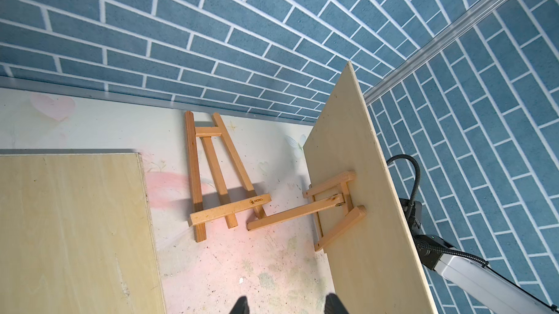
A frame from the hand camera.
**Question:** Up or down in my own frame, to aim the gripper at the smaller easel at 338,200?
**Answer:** down

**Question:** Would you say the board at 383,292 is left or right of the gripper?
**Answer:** right

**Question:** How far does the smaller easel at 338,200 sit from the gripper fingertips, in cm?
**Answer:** 34.0

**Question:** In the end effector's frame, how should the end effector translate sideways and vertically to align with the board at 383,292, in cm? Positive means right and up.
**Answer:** [16.2, -22.5]

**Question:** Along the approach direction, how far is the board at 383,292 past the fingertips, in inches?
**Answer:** 6.6

